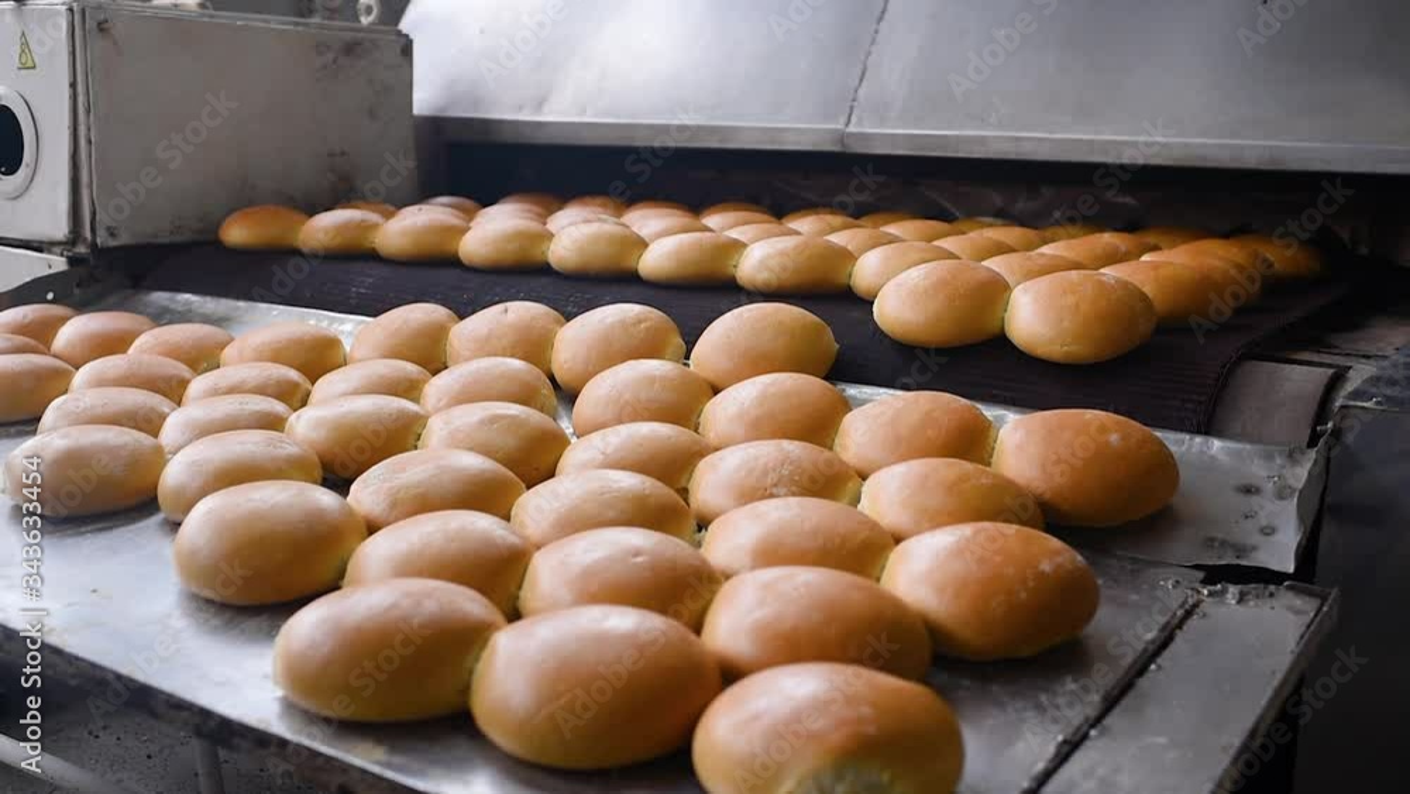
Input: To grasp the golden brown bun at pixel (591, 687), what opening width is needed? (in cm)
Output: 7.6 centimeters wide.
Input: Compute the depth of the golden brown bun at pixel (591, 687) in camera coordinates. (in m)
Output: I'd say 0.741 meters.
